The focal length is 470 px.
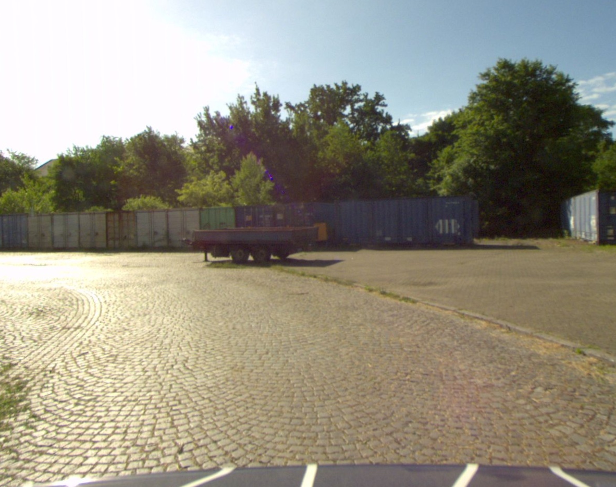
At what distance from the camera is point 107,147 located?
5849 cm

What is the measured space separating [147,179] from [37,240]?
60.9 ft

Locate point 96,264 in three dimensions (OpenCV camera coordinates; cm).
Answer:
(-993, 97, 2239)

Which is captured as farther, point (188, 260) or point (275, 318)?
point (188, 260)

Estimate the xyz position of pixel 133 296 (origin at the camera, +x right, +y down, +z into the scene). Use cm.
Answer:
(-417, 125, 1144)

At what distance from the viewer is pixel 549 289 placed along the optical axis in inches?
448

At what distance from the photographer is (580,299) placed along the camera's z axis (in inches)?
385

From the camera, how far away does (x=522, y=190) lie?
39895mm

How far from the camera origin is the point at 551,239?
102 feet

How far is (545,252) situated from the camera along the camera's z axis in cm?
2091

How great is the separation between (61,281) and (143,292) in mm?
5058

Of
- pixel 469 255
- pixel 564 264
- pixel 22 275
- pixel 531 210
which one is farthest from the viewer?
pixel 531 210

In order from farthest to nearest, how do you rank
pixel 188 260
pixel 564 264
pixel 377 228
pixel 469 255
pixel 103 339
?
1. pixel 377 228
2. pixel 188 260
3. pixel 469 255
4. pixel 564 264
5. pixel 103 339

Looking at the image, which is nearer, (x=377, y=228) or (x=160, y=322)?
(x=160, y=322)

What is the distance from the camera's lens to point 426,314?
28.4 feet

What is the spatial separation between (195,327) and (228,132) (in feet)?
132

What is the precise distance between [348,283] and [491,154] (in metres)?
26.6

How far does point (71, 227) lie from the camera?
32.8 m

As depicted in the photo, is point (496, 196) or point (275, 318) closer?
point (275, 318)

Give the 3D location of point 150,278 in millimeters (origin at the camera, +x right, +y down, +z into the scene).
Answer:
(-4974, 1086, 15146)

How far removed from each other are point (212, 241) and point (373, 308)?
38.0 ft

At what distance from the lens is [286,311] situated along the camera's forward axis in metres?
8.78

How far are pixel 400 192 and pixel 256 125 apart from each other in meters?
16.6
